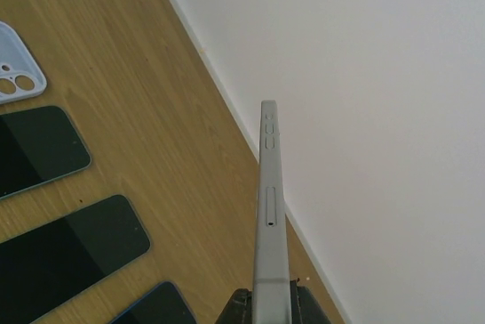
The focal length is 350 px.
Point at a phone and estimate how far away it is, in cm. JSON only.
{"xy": [35, 270], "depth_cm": 29.4}
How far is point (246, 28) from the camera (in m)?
0.516
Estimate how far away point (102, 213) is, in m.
0.350
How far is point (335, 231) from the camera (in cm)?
58.9
